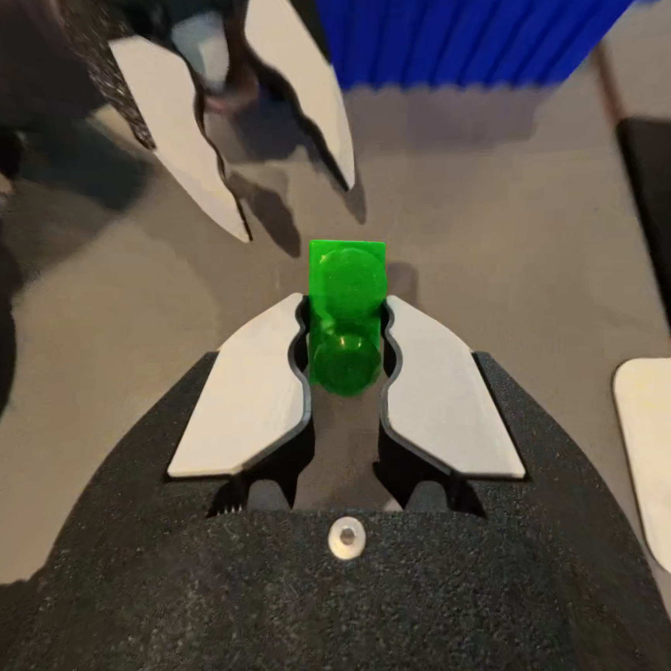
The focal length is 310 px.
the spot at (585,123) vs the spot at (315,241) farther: The spot at (585,123)
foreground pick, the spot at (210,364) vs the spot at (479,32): The spot at (210,364)
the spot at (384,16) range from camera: 247 millimeters
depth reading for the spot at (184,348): 249 millimeters
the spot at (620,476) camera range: 253 millimeters
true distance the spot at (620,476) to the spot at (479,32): 406 millimeters
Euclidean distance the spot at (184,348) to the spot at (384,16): 317 millimeters
